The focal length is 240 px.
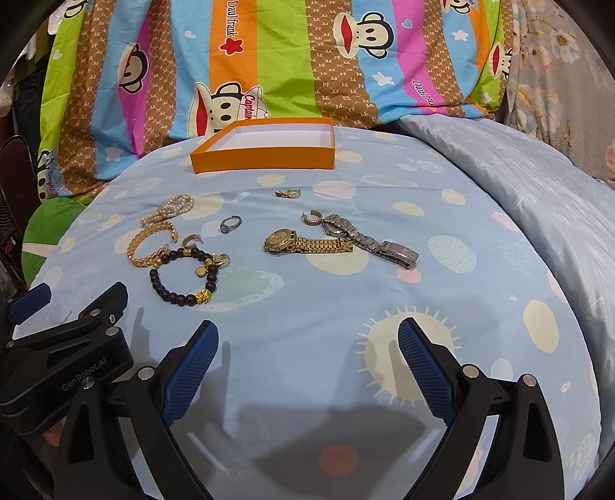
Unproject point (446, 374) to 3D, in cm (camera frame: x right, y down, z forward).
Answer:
(4.9, 4.1, 6.7)

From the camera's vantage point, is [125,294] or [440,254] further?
[440,254]

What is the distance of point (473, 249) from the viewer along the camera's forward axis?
19.0 centimetres

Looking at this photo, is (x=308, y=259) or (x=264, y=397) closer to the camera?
(x=264, y=397)

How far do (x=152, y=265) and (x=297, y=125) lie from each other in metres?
0.397

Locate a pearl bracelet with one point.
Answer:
(168, 209)

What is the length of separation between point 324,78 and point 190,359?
26.04 inches

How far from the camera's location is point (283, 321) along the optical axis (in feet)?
0.479

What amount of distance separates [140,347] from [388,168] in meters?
0.351

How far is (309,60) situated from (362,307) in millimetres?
656

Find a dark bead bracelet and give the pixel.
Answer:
(184,280)

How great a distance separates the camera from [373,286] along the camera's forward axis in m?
0.164

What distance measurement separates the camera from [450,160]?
1.189 feet

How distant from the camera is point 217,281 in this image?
169 mm

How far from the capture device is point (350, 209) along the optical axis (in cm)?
23.2

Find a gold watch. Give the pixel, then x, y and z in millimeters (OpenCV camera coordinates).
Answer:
[305,242], at (-3, -13, 193)

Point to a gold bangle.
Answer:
(148, 242)

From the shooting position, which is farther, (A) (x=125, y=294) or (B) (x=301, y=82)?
(B) (x=301, y=82)

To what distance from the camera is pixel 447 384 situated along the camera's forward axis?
2.50 inches

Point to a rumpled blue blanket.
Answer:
(538,200)

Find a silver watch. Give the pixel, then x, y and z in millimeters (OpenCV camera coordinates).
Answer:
[368,240], at (49, -15, 193)

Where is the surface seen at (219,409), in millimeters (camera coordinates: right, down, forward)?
(-49, 83, 105)

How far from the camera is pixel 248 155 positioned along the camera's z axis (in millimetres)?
292
